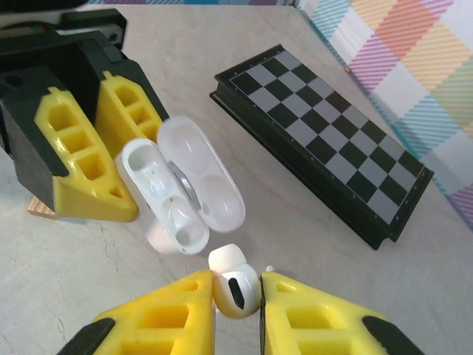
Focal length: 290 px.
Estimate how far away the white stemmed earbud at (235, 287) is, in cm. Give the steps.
Actual size: about 2.3 cm
Endpoints: (230, 244), (240, 318)
Apparent size = sqrt((240 - 230)^2 + (318 - 244)^2) = 75 px
Depth = focal length * actual size / apparent size = 290 * 2.3 / 75 = 8.9 cm
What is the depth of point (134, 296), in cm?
30.7
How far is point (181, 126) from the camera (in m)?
0.13
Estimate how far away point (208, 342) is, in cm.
6.8
